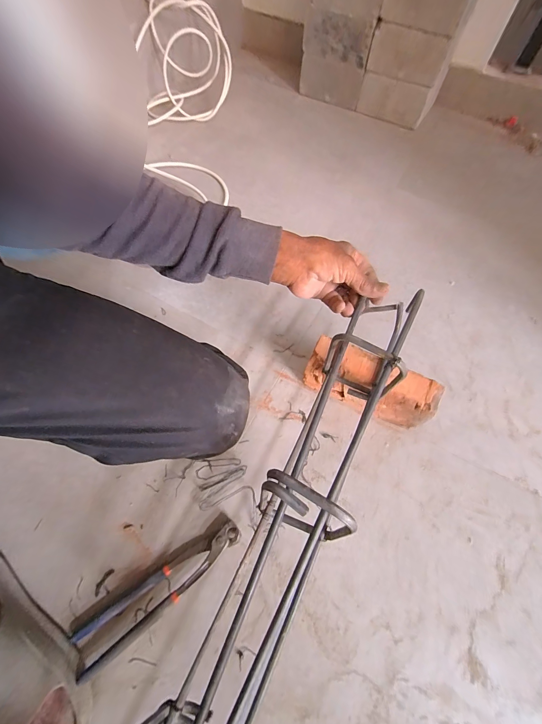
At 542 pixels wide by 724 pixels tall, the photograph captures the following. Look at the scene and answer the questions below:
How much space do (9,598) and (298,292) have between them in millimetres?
501

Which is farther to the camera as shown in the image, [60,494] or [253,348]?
[253,348]

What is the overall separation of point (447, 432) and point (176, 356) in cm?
44.5

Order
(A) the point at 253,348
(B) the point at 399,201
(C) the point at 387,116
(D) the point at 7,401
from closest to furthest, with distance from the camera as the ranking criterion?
(D) the point at 7,401
(A) the point at 253,348
(B) the point at 399,201
(C) the point at 387,116

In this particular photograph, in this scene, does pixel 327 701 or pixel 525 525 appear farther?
pixel 525 525

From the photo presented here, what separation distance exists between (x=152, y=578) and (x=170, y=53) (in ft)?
4.020

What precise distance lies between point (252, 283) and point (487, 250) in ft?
1.738

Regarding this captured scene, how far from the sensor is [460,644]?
372 mm

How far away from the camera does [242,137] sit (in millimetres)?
869

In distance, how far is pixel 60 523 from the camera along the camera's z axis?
41.6 cm

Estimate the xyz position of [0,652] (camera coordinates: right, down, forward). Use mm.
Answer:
(-279, 299, 310)

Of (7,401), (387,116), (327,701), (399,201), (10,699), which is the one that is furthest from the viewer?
(387,116)

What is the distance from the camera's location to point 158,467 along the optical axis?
1.488 ft

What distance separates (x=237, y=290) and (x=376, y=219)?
0.409m

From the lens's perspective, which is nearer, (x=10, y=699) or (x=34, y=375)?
(x=34, y=375)

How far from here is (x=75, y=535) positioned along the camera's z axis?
41.1 centimetres

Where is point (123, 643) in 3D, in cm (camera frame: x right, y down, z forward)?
(-17.2, 32.8, 35.1)

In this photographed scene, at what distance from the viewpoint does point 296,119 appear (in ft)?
2.984

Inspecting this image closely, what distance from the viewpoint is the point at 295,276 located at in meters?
0.342

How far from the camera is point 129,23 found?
0.871 m

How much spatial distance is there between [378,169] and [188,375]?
815 millimetres

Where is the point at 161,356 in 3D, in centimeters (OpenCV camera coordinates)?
(-11.2, -0.6, 30.7)

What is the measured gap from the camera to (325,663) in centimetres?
35.8
